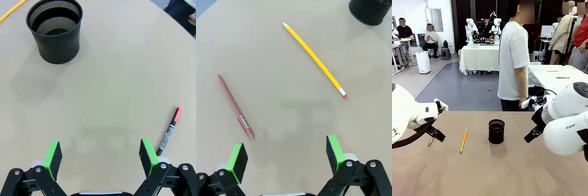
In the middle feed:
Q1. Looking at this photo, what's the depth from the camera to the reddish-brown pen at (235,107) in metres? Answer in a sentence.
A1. I'd say 0.259 meters.

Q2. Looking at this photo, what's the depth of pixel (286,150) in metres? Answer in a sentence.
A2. I'd say 0.244 meters.

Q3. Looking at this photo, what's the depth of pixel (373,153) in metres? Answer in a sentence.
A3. I'd say 0.228 meters.

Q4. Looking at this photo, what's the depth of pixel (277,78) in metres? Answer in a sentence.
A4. I'd say 0.261 meters.

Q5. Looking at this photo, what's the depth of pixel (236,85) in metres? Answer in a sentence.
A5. I'd say 0.267 meters.

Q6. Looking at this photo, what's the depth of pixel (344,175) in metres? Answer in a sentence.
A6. I'd say 0.086 meters.

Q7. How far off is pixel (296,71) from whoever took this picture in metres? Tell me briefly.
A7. Maybe 0.259 meters.

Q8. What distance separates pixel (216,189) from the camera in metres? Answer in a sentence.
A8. I'd estimate 0.083 meters.

